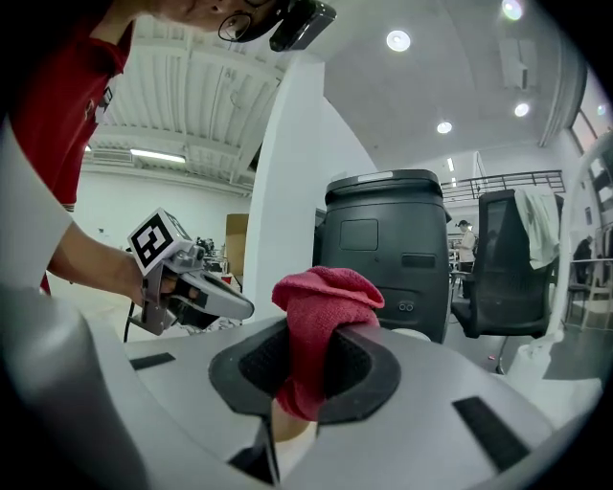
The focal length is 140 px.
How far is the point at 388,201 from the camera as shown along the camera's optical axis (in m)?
0.51

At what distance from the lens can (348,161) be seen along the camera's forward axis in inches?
83.35

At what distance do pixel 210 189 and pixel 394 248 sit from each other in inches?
176.10

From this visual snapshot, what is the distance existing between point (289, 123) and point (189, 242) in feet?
2.29

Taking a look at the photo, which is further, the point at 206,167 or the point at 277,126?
the point at 206,167

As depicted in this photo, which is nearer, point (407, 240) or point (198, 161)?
point (407, 240)

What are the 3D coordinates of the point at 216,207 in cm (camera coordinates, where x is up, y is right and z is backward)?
(102.1, -250.0, -351.8)

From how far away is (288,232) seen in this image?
568 mm

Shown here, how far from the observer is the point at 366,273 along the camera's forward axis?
525mm

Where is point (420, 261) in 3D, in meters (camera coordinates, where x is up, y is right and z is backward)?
(-0.061, 0.390, -0.429)

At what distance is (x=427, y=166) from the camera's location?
422.6 centimetres

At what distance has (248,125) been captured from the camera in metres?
1.80

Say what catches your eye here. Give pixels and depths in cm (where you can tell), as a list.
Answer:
- cloth (322, 316): 8.0 cm
- office chair (511, 267)

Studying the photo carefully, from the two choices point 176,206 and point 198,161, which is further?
point 176,206

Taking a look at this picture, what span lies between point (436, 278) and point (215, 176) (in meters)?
4.58

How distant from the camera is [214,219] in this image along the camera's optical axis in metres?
3.44

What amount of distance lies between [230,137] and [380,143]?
4.64m

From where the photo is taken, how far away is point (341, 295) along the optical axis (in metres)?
0.09
